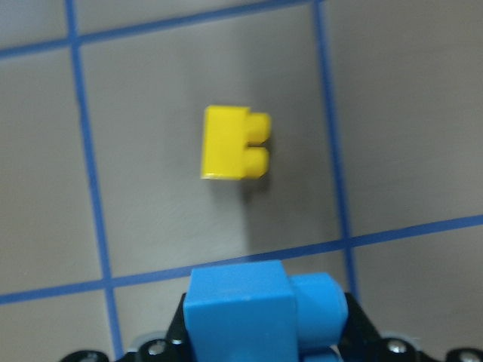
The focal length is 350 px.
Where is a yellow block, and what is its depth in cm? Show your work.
Pixel: (234, 130)
Opposite edges: (234, 179), (238, 107)
Size in the image = sqrt((238 - 234)**2 + (179 - 107)**2) = 72 px
Actual size ~ 5.9 cm
Depth = focal length * actual size / size in the image = 350 * 5.9 / 72 = 28.7 cm
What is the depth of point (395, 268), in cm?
31.1
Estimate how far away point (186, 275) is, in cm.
31.6
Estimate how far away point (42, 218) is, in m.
0.318
